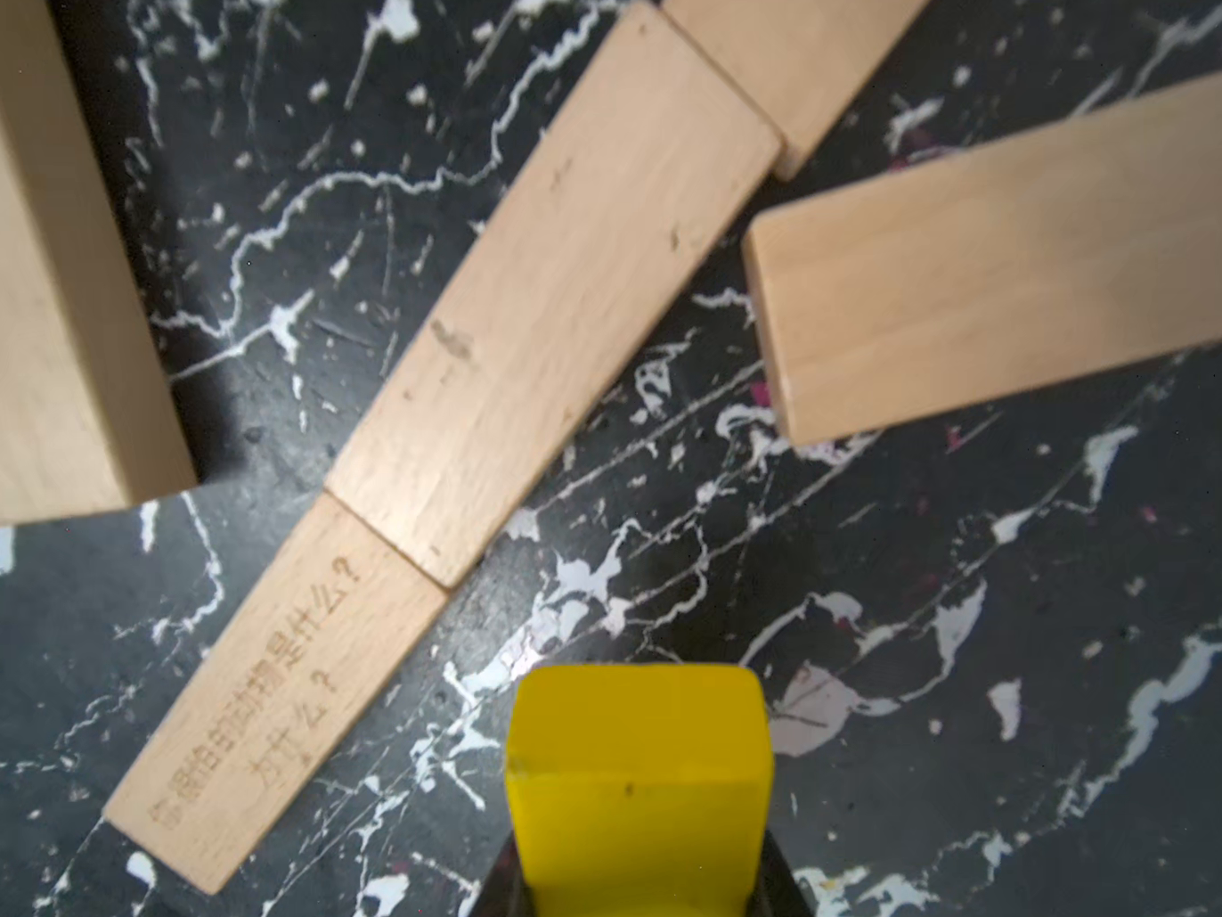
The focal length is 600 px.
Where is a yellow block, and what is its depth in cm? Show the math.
Location: (640, 756)
Endpoints: (519, 854), (759, 854)
Apparent size = 759 − 519 = 240 px
True size ≈ 2.9 cm
Depth = focal length × true size / apparent size = 600 × 2.9 / 240 = 7.2 cm
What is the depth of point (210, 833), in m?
0.106
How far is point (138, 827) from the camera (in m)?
0.107
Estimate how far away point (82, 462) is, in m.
0.092
